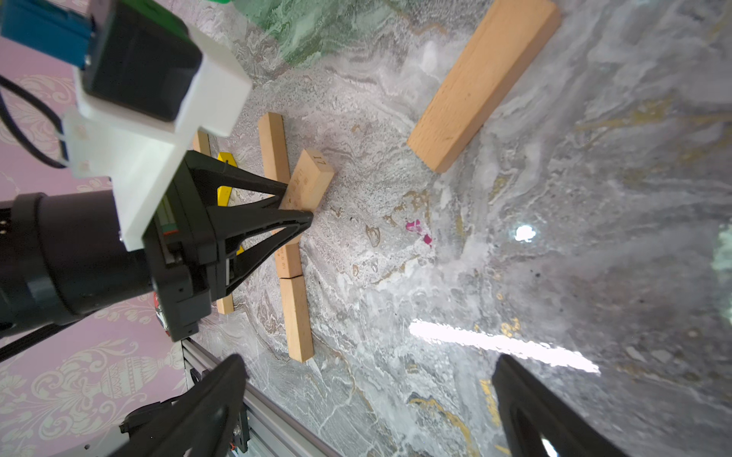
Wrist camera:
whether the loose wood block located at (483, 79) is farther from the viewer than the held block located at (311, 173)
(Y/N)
N
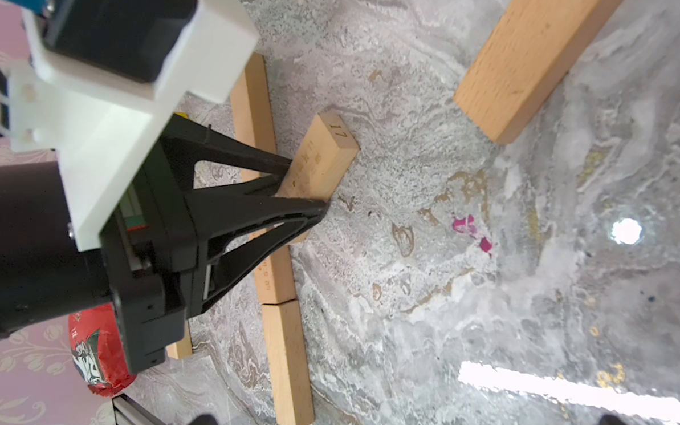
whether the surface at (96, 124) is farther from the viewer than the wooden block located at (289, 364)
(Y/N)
N
